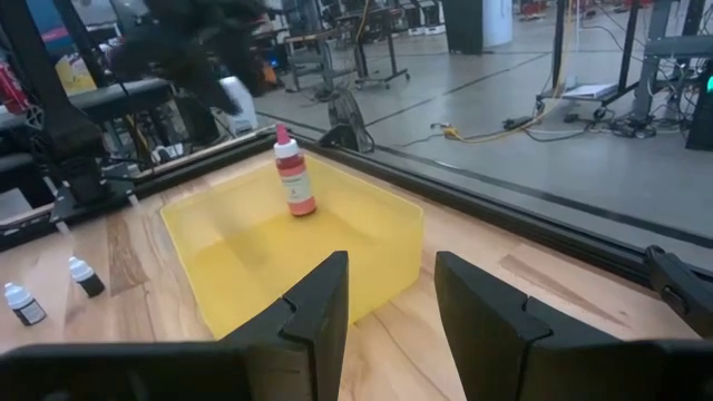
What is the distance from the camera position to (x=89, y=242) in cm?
52.9

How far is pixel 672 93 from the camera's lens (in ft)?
7.226

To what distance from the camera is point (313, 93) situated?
3701mm

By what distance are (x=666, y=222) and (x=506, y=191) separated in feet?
2.372

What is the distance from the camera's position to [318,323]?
0.212 ft

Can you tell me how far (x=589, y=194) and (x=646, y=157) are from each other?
1.765 ft

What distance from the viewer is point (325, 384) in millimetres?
72

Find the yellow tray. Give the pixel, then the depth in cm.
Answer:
[383, 262], 28.2 cm

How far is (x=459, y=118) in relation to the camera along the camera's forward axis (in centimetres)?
310.7

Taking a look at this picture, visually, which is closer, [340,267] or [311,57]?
[340,267]

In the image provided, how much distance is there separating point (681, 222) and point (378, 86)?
3.187 meters

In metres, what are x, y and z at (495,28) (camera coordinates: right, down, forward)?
(1.482, -1.881, 3.879)

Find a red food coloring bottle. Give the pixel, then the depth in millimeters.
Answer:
[292,174], 437 millimeters

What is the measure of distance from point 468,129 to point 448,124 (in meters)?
0.233

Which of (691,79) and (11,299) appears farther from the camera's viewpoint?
(691,79)

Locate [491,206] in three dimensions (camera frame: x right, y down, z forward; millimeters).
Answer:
(142, 5, 383)

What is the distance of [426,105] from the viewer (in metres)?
3.464

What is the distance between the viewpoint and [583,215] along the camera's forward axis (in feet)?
5.646

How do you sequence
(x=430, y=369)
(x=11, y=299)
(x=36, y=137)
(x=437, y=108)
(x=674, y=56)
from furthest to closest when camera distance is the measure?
1. (x=437, y=108)
2. (x=674, y=56)
3. (x=36, y=137)
4. (x=11, y=299)
5. (x=430, y=369)
